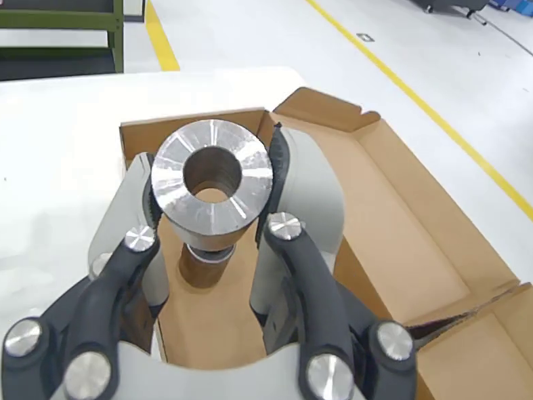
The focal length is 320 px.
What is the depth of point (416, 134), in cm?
156.6
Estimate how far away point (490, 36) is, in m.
2.723
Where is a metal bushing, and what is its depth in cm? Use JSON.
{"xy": [238, 152], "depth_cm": 11.4}
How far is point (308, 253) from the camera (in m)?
0.081
